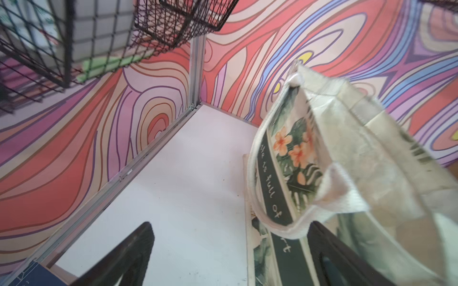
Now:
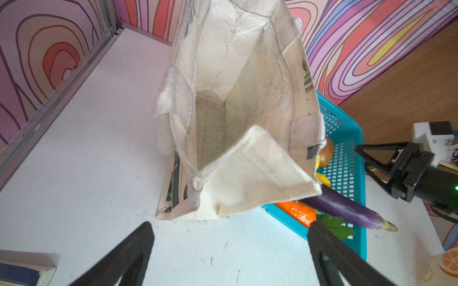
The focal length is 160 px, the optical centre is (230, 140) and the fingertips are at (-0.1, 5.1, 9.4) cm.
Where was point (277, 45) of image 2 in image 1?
[355, 118]
